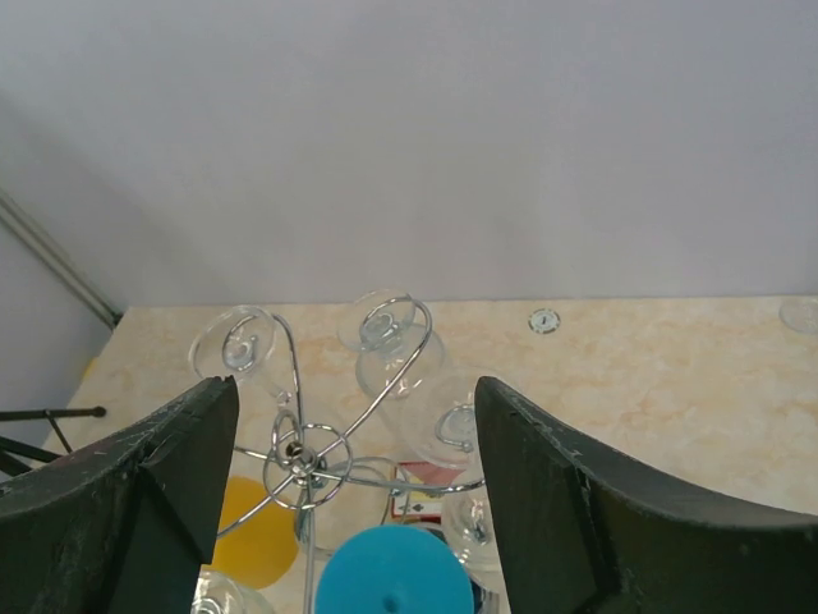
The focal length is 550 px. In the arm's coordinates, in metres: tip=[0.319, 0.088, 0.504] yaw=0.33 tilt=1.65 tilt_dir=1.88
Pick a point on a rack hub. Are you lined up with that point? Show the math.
Rack hub: at (307, 457)
Spot straight below the gripper: (460, 588)
Gap right in the picture ≈ -0.081 m
Gap up in the picture ≈ 0.081 m
Picture right, in the arm's axes = (cos(yaw), sin(yaw)) = (cos(0.33), sin(0.33)) = (0.946, 0.324)
Picture up, in the arm's axes = (-sin(yaw), cos(yaw)) = (-0.324, 0.946)
Move = gap right × picture right + gap up × picture up = -0.081 × (0.946, 0.324) + 0.081 × (-0.324, 0.946) = (-0.103, 0.050) m
New position = tip + move = (0.319, 0.088) + (-0.103, 0.050) = (0.216, 0.138) m
Distance to move = √((-0.103)² + 0.050²) = 0.114 m
Lined up (within 0.02 m)? 0.114 ≥ 0.02, so no
